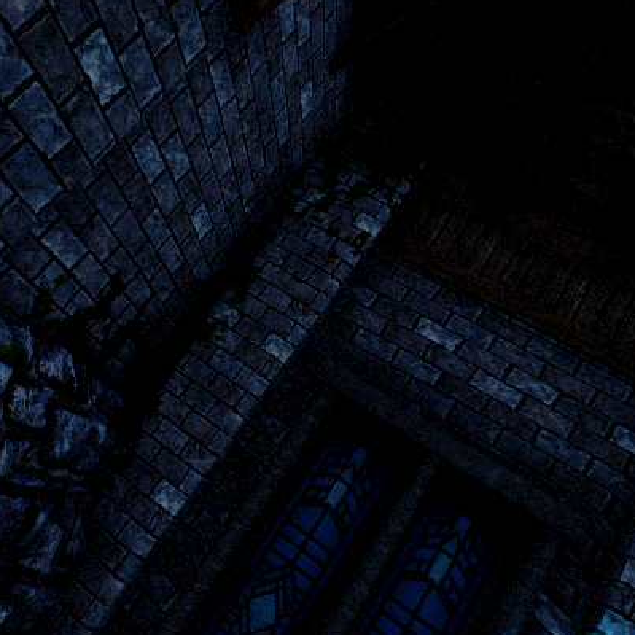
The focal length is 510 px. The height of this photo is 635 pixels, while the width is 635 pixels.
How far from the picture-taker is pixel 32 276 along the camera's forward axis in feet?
9.26

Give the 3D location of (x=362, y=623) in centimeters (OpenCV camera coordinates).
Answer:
(34, 244, 413)

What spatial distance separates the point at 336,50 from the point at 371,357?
9.21 ft

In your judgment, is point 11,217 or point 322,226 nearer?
point 11,217

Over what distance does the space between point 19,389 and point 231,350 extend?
188cm

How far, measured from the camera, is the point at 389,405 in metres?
4.34

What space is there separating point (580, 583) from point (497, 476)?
2.97 feet

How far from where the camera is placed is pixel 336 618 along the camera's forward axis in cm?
375

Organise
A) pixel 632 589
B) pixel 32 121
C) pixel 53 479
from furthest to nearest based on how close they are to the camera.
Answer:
pixel 632 589
pixel 53 479
pixel 32 121

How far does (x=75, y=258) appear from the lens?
10.0 feet

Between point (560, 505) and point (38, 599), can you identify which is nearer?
point (38, 599)

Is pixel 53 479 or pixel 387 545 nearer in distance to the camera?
pixel 53 479

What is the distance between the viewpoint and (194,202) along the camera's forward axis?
390cm

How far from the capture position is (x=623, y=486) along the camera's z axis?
4198mm

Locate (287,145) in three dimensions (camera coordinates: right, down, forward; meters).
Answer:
(-0.30, -1.62, 4.76)

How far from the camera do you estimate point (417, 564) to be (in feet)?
14.1

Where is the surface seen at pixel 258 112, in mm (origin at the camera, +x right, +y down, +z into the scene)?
(-483, -1644, 4030)

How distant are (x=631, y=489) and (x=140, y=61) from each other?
4533mm

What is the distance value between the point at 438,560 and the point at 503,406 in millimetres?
1387

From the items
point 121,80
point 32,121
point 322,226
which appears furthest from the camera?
point 322,226

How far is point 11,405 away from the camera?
271 centimetres

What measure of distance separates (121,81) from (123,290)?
170 centimetres

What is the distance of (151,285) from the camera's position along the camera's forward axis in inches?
156
